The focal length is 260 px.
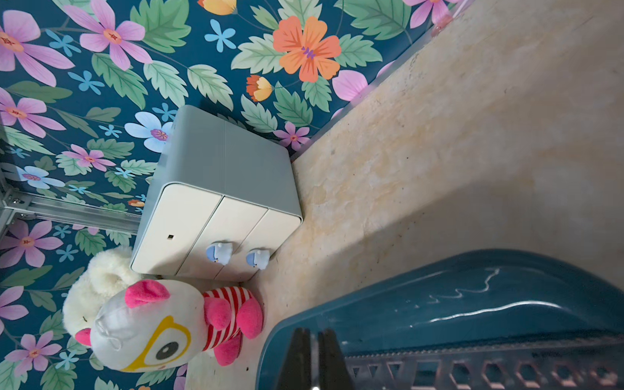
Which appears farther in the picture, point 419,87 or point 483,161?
point 419,87

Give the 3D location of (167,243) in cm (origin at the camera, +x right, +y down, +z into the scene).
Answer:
(-17.4, 5.5, 30.7)

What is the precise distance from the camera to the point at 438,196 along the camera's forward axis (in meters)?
0.204

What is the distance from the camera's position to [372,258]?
23.7 centimetres

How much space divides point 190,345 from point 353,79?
14.12 inches

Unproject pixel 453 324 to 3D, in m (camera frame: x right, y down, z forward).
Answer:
(0.093, 0.079, 0.167)

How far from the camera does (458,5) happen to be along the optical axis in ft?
0.796

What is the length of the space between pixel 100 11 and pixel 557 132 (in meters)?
0.401

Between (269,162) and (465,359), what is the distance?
28.6 centimetres

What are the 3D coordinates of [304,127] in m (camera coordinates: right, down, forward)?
(-0.011, -0.095, 0.388)

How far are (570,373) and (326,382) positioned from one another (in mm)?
138

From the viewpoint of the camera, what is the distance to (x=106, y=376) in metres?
0.535

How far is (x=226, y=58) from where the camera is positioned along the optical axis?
0.302 metres

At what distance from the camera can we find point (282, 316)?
12.65 inches

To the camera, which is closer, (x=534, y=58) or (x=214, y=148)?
(x=534, y=58)

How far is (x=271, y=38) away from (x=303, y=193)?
0.578ft

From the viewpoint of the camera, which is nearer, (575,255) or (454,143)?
(575,255)

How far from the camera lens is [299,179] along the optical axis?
0.368m

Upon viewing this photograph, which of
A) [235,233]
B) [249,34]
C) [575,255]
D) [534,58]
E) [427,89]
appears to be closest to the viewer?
[575,255]

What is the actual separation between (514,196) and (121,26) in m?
0.387

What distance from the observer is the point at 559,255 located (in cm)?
14.0

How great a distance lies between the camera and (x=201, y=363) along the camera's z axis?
494 millimetres

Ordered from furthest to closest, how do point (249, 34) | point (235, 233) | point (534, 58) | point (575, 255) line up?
point (235, 233), point (249, 34), point (534, 58), point (575, 255)
